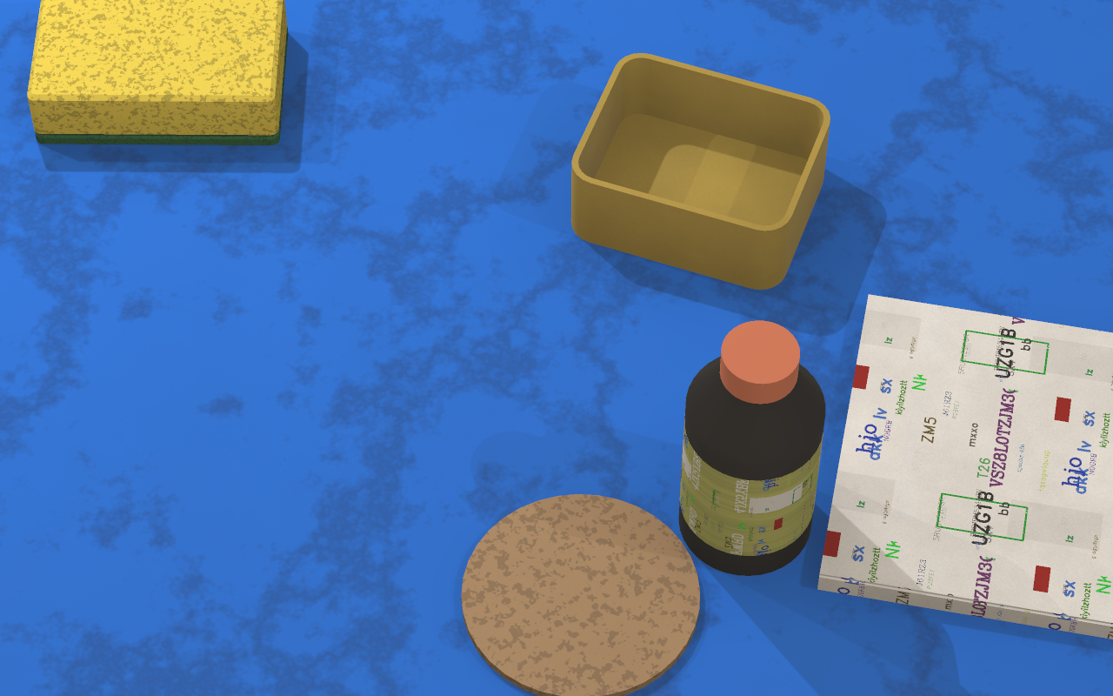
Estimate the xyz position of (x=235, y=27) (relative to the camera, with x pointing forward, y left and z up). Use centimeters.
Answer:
(137.0, 14.4, 14.4)

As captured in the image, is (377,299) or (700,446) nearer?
(700,446)

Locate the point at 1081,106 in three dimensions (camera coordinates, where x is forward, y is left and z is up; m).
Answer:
(1.386, -0.238, 0.110)

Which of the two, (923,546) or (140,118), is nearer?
(923,546)

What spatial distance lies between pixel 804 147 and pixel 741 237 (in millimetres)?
79

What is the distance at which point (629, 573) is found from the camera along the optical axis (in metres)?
1.23

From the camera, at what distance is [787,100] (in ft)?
4.39

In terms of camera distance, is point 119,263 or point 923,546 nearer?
point 923,546

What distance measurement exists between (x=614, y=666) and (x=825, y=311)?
203mm

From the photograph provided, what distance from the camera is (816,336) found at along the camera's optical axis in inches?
51.49

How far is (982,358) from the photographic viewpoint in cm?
128.8

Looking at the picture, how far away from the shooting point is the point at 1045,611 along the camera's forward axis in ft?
3.98

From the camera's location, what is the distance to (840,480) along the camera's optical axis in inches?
49.24

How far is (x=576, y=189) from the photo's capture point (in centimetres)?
131.6

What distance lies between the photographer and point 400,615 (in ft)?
4.01

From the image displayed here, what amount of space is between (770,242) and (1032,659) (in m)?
0.21

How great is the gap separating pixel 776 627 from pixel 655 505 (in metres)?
0.07
